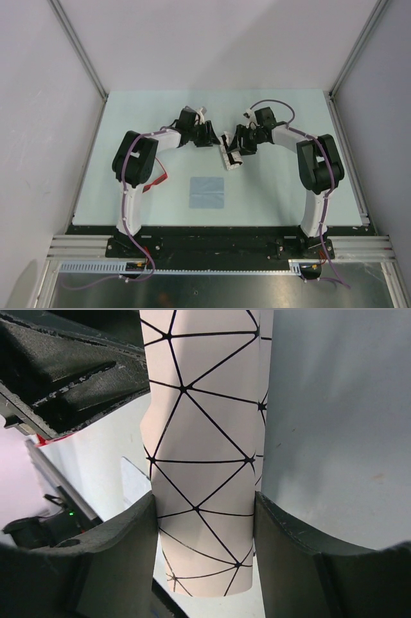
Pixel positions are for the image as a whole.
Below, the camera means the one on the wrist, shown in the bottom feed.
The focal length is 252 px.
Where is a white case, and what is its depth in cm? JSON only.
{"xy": [205, 438], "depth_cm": 11.4}
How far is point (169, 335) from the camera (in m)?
0.099
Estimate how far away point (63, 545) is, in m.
0.071
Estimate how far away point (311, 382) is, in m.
0.129
